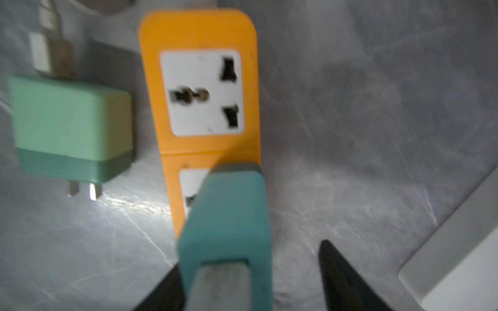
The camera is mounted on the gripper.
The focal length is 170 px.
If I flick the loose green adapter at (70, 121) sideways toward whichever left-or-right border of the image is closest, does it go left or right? left
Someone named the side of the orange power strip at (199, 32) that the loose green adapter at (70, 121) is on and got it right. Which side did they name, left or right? left
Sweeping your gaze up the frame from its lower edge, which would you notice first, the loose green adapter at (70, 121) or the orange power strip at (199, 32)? the loose green adapter
